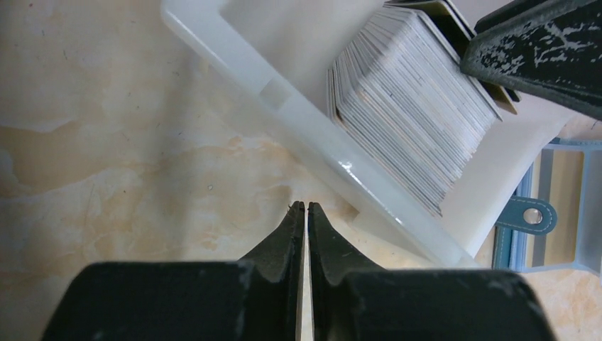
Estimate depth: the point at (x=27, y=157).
12.9 cm
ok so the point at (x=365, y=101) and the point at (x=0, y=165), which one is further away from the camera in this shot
The point at (x=0, y=165)
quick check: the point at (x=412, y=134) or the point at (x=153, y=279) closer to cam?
The point at (x=153, y=279)
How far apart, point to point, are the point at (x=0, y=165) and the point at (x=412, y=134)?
16.5 cm
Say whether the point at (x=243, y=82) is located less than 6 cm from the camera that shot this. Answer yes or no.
No
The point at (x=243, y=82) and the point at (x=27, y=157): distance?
11.4 cm
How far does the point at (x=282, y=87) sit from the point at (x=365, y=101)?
2.9 cm
